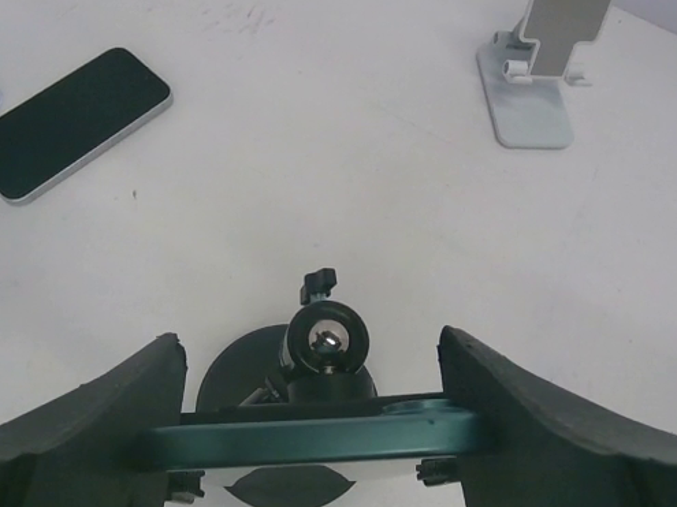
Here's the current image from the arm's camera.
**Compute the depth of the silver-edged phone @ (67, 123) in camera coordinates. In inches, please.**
15.2

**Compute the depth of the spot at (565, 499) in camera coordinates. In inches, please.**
2.9

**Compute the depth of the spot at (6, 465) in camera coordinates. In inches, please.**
2.5

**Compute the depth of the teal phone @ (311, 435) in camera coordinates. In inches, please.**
3.9

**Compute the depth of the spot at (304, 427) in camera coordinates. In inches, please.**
3.9

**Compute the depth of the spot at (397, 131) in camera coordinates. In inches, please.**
17.2

